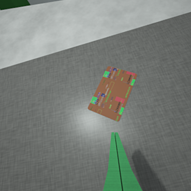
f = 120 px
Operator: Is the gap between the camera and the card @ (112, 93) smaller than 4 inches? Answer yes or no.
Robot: no
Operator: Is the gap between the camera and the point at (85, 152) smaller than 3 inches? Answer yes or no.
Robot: no
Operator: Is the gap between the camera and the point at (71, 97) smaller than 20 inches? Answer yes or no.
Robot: yes
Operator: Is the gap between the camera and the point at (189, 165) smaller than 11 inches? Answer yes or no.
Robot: yes
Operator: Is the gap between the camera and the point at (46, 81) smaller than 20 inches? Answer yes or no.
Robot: yes
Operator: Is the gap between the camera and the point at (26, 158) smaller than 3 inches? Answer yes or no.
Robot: no
